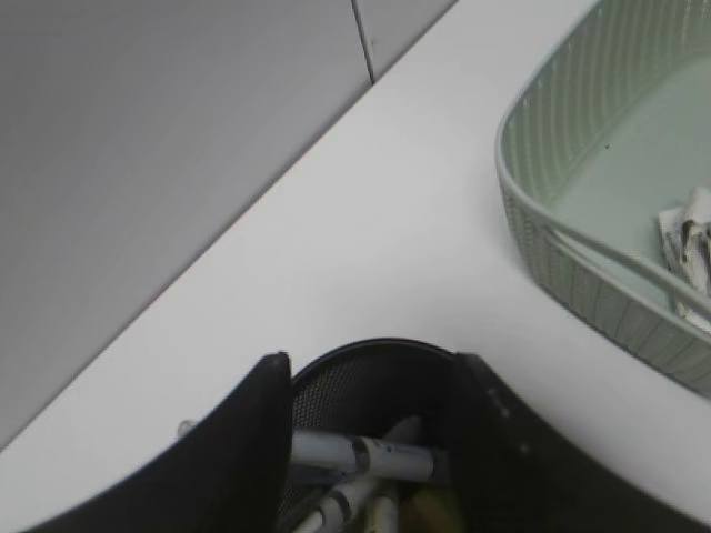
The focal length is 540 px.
Compared with the jaws, the basket at x=567, y=279 is off to the right.
The side-to-side move that centers the gripper on the waste paper at x=691, y=238 is 13.6 cm to the right.
